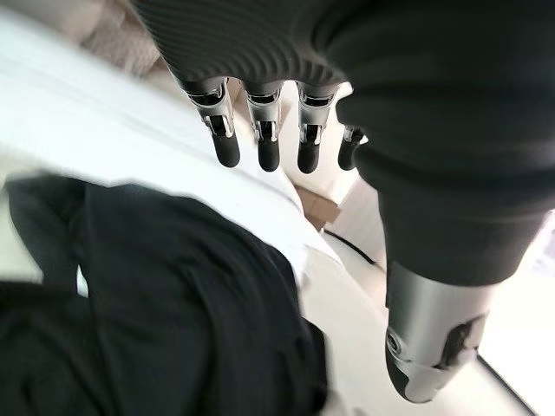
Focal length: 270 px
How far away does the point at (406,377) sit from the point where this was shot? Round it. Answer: 8 centimetres.
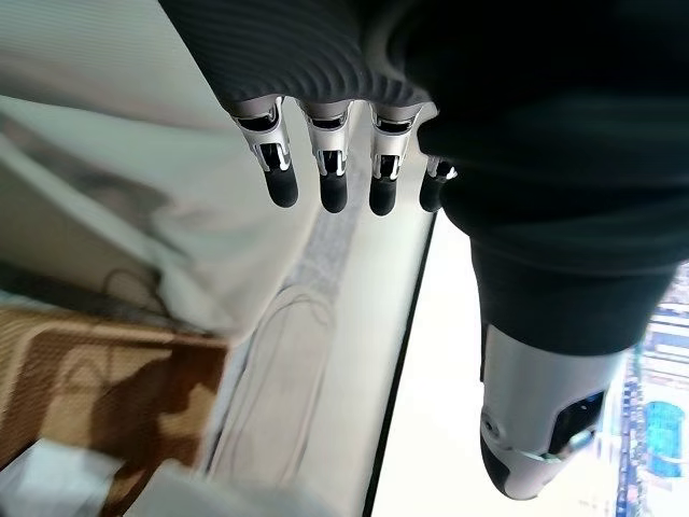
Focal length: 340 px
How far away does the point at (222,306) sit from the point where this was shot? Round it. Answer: 45 centimetres.
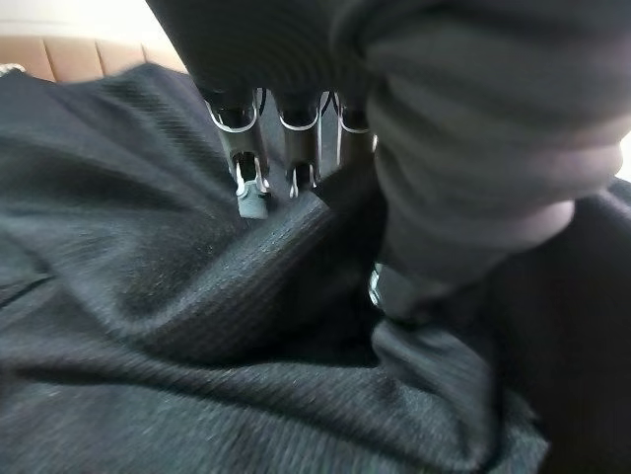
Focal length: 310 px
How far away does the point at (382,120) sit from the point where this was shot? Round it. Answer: 6 centimetres.
